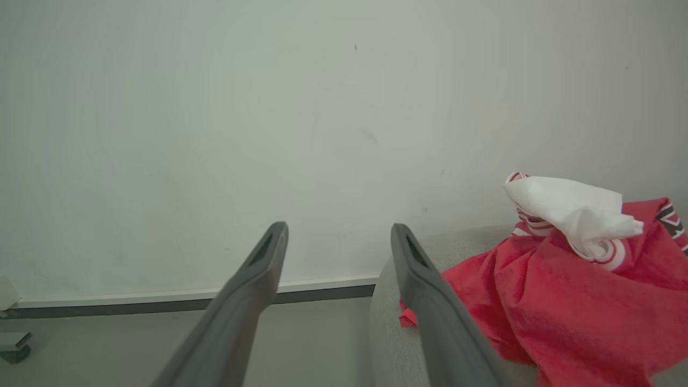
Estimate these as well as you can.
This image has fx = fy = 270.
Point 245,130 to point 105,252, how far, in metres? -> ~0.488m
Distance from camera: which is greater, point 457,102 or point 94,231? -> Point 94,231
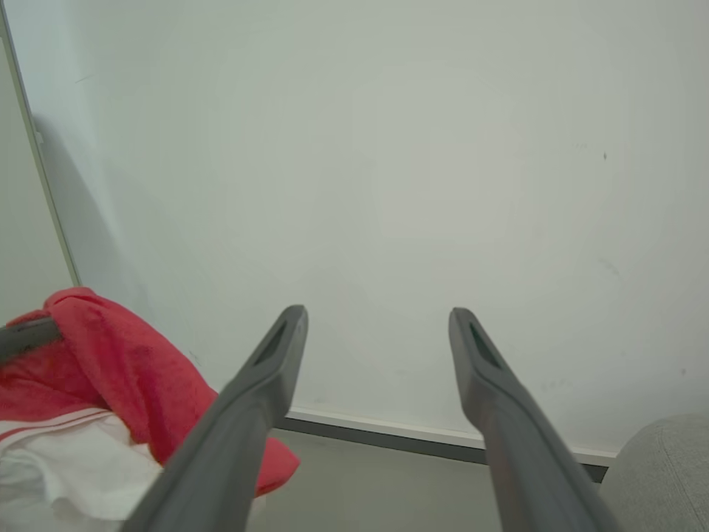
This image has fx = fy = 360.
Point 355,32 to point 486,420, how far, in metres? -> ~0.642m
Distance from camera: which is greater, point 54,207 or point 486,420? -> Point 54,207
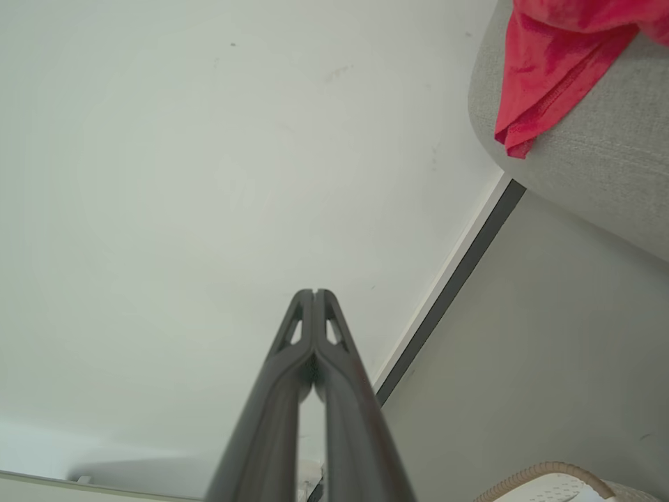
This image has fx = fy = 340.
Point 586,466 to point 469,424, how far, in metres? -> ~0.229m
Distance from camera: which is greater, point 271,154 or point 235,34? -> Point 271,154
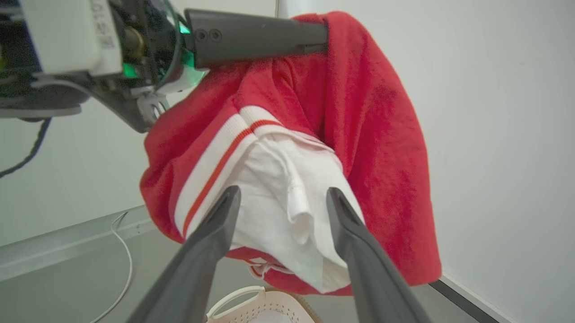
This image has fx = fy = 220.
Point 451,133 to point 241,50, how far, in metres? -> ~0.609m
Distance from camera: which is greater, point 152,247 or point 315,64? -> Point 152,247
